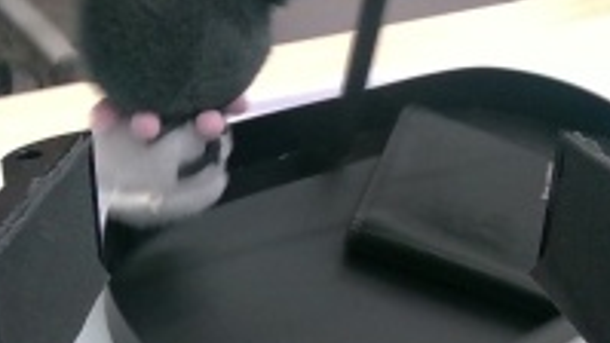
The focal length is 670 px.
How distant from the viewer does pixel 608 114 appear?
0.377 metres

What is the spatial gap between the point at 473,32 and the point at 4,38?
4.610ft

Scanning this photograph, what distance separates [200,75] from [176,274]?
0.302ft

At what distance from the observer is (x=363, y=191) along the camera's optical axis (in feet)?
1.108

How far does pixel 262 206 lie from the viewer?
31.8cm

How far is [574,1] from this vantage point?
0.605 meters

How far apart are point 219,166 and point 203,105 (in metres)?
0.032

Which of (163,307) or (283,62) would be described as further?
(283,62)

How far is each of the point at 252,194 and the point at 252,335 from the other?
0.270 feet

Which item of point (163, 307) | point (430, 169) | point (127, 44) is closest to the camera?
point (127, 44)

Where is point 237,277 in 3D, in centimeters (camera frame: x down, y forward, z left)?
(4.5, 28.3, 2.9)

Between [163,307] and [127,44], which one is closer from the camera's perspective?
[127,44]

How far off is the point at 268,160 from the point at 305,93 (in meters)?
0.104

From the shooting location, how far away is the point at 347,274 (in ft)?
0.962

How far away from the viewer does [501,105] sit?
403mm

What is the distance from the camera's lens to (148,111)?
0.234 m

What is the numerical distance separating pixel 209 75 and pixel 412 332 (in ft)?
0.434

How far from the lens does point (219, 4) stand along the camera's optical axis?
225 mm

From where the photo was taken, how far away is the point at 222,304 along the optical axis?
0.885 feet

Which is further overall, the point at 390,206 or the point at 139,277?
the point at 390,206

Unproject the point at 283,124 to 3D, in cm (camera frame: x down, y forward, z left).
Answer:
(-2.4, 33.0, 1.1)

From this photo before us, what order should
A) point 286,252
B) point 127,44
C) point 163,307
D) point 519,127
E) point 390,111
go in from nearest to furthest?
1. point 127,44
2. point 163,307
3. point 286,252
4. point 390,111
5. point 519,127

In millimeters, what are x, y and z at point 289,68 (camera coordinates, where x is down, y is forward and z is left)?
(-69, 449, 11)
